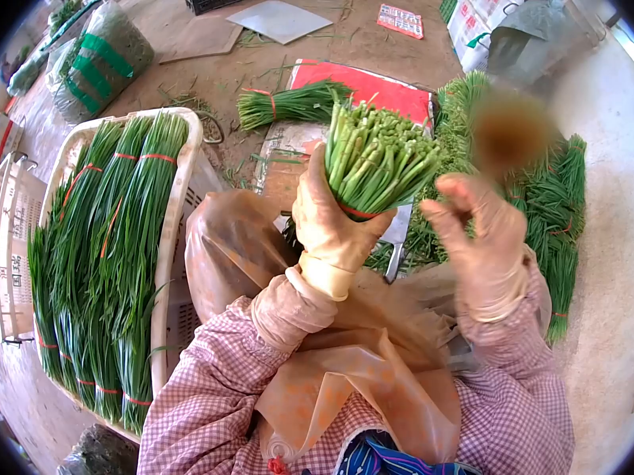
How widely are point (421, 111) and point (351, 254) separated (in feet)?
2.73

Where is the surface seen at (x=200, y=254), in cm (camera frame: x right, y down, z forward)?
(-14.9, 2.1, 28.3)

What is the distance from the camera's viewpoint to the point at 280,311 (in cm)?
24.0

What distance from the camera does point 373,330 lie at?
0.30 m

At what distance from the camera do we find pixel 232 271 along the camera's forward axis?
284 millimetres

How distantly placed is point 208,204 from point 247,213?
0.179 feet

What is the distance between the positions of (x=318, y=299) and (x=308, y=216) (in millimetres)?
88

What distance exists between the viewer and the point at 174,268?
0.39 metres

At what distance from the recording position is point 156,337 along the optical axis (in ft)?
0.99

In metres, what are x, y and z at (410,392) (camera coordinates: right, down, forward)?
(0.088, 0.147, 0.183)

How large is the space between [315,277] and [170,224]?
0.814 feet

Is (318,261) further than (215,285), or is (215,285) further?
(215,285)

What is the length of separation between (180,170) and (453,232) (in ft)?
1.29

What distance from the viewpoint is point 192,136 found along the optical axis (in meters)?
0.36

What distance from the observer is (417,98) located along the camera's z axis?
0.81 m

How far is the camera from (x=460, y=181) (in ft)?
0.50

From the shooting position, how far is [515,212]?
0.14 metres

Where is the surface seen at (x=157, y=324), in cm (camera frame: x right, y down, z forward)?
(-25.4, 13.6, 30.5)

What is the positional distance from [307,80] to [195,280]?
0.82 meters
